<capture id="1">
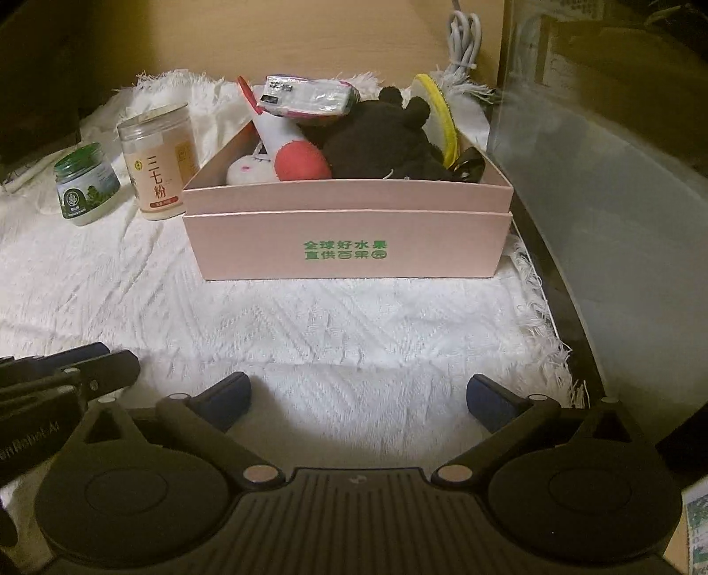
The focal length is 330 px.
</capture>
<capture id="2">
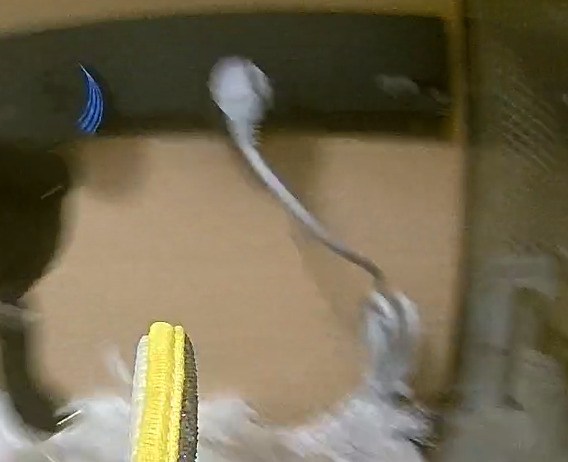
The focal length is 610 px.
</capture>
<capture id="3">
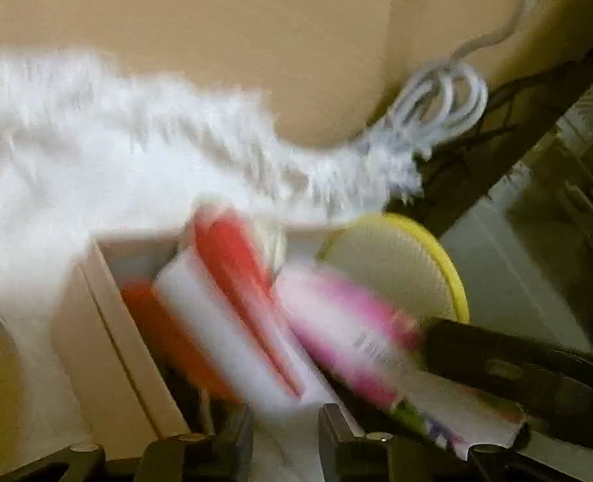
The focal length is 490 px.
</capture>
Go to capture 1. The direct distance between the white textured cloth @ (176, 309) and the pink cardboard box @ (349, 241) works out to 4.6 inches.
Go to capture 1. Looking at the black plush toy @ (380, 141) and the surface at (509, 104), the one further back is the surface at (509, 104).
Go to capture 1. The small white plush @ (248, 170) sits 8.5 inches from the camera.
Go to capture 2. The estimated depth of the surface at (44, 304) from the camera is 17.8 inches.
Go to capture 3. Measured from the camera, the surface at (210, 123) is 10.6 inches away.
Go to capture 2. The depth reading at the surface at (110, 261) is 17.8 inches.
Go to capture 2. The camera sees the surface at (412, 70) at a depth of 16.9 inches.
